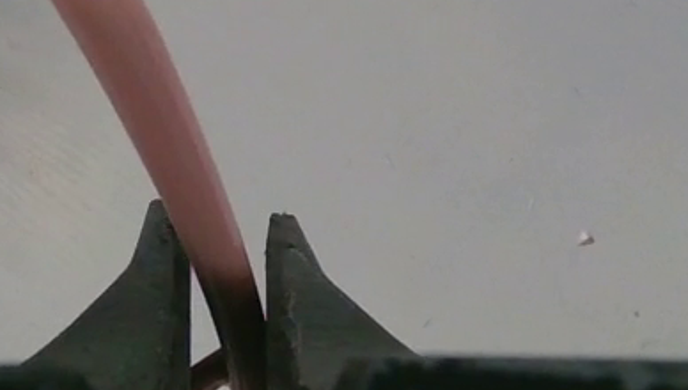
The camera depth at pixel x=126, y=85 is 0.11 m.
Seen from the camera, pixel x=484, y=57 lies at a depth of 0.23 m.
The photo places pixel x=4, y=139 at a depth of 0.26 m.
Of pixel x=13, y=213 and pixel x=318, y=348, the one in front from the camera's view is pixel x=318, y=348.
From pixel x=13, y=213 to pixel x=484, y=57 it is 0.17 m.
Going straight from pixel x=45, y=100 to pixel x=126, y=85 covers 0.16 m.
In camera coordinates, pixel x=440, y=62 has a depth of 0.23 m.
